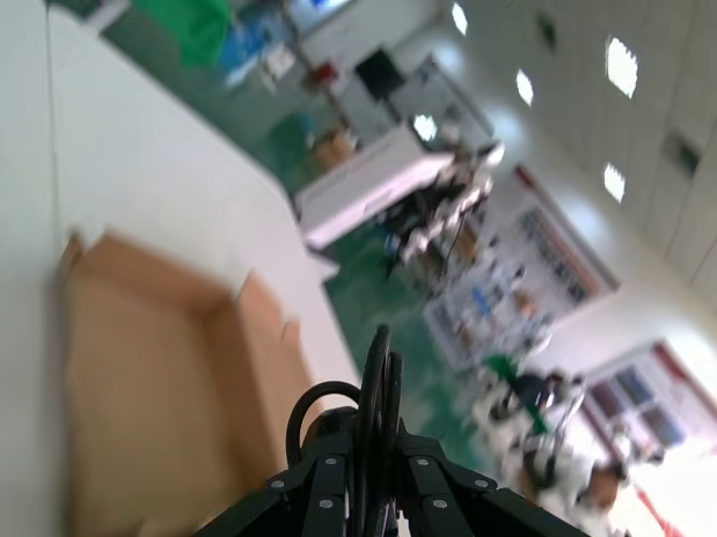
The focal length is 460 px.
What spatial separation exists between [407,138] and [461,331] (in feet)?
11.079

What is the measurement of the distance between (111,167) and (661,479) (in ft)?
18.733

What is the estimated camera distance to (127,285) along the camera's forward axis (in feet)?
1.470

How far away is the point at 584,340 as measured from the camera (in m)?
5.134

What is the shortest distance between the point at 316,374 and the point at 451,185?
2.416 m

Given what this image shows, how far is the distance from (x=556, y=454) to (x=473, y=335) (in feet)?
11.912

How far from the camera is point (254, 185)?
3.189 ft

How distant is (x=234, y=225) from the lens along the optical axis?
2.566ft

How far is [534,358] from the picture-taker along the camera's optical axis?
514.7cm

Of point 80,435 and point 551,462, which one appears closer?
point 80,435

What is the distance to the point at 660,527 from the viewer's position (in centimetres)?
441.0

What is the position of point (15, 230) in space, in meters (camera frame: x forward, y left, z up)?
(0.385, 0.294, 0.032)

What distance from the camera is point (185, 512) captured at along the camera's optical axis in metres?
0.375

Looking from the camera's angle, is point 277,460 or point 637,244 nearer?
point 277,460

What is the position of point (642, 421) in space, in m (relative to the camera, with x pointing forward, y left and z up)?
(4.770, -3.021, -1.635)

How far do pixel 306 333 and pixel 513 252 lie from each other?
516.0 cm

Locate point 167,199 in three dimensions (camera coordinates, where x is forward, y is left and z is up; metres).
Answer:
(0.632, 0.267, 0.096)

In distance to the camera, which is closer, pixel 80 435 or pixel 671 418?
pixel 80 435

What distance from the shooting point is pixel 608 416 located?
4.844 metres

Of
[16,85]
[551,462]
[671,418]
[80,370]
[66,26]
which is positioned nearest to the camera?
[80,370]

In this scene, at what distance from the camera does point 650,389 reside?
15.944ft

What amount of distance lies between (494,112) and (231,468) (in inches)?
253.59

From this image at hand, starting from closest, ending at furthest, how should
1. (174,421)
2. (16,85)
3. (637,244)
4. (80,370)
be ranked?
(80,370) < (174,421) < (16,85) < (637,244)
